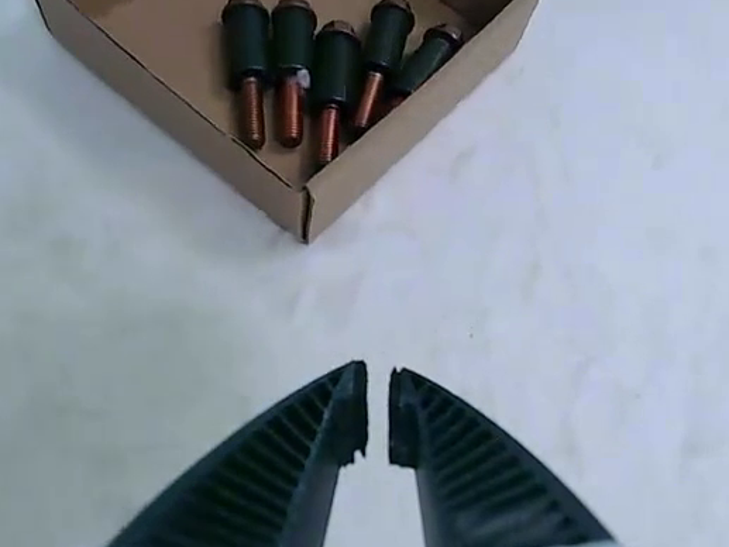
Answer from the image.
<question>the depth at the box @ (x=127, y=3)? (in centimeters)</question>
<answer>30.4 centimeters</answer>
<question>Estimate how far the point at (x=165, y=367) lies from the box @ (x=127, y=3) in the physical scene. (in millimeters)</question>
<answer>177 millimeters</answer>
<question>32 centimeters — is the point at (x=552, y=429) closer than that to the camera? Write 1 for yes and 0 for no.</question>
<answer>1</answer>
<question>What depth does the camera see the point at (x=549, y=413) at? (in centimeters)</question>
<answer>23.9 centimeters</answer>
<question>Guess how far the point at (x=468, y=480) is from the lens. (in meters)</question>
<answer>0.096 meters</answer>
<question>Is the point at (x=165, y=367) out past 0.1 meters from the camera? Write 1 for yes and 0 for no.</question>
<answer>1</answer>
